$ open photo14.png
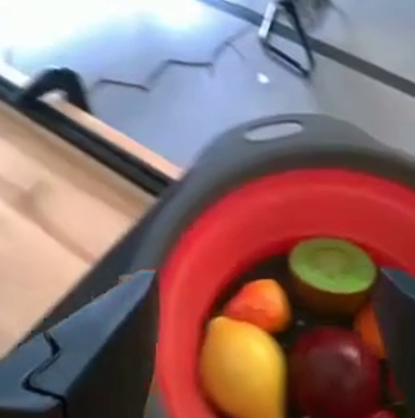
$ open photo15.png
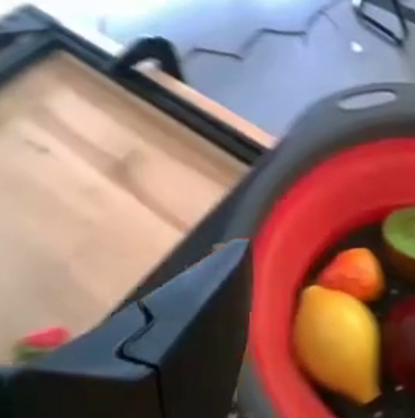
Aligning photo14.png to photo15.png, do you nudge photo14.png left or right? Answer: right
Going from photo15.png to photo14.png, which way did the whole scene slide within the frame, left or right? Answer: left
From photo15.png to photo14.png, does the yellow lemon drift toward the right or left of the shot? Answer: left
